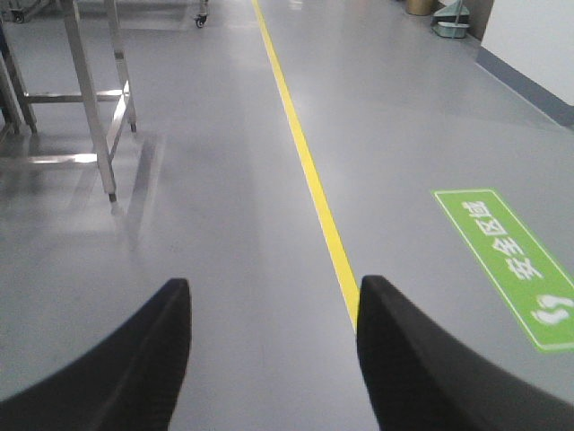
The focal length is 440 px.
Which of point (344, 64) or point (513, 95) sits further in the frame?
point (344, 64)

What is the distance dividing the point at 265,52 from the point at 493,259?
2233 millimetres

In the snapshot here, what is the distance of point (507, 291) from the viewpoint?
1.44m

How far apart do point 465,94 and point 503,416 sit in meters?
2.98

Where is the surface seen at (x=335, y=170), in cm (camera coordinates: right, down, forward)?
(26.3, -11.4, 198.8)

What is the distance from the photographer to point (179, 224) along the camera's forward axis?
1.65m

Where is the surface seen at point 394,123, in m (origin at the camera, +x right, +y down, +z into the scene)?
(0.626, -0.387, 2.385)

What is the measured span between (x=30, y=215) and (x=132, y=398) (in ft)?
5.97

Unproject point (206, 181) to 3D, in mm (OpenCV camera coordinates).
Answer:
(-300, -58, 1876)

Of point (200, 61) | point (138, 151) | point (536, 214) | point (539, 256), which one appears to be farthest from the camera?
point (200, 61)

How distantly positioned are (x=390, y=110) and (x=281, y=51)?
111.3cm

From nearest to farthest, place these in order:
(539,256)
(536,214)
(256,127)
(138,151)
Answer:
(539,256) → (536,214) → (138,151) → (256,127)

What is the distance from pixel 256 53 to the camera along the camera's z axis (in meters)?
3.18

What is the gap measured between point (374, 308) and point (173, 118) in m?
2.34

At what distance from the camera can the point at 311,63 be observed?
3076mm

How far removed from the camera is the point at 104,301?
1.35 metres

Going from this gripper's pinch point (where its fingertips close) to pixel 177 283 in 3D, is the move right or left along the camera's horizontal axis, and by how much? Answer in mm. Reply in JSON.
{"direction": "left", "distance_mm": 27}

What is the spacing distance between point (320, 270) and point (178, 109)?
53.66 inches

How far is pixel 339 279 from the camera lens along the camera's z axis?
4.769 ft

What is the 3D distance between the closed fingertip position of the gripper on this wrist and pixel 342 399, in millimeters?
1124

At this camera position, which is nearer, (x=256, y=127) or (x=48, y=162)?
(x=48, y=162)

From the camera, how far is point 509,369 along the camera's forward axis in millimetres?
1214

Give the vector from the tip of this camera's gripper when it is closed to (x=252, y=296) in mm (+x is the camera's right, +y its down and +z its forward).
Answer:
(-78, 284, 1256)

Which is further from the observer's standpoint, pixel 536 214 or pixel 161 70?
pixel 161 70

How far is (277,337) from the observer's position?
4.137 feet

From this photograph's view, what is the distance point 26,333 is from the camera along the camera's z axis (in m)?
1.25

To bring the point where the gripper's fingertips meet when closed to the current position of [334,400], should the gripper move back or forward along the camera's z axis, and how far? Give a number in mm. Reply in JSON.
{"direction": "forward", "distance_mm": 997}
